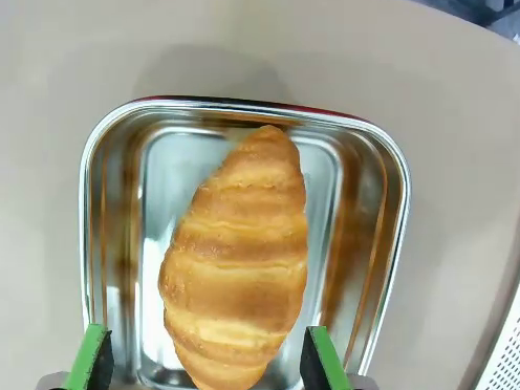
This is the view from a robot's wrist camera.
Input: Not the length, the width: how wide is the golden croissant?
Output: approximately 6.1 centimetres
Input: Checking: how far is the steel tin from my camera right now?
Output: approximately 15.6 centimetres
Input: Please determine how far apart the steel tin near (110,175) and the golden croissant near (236,259) are.
Output: approximately 6.3 centimetres
Input: Camera distance of the golden croissant?
Output: approximately 14.9 centimetres
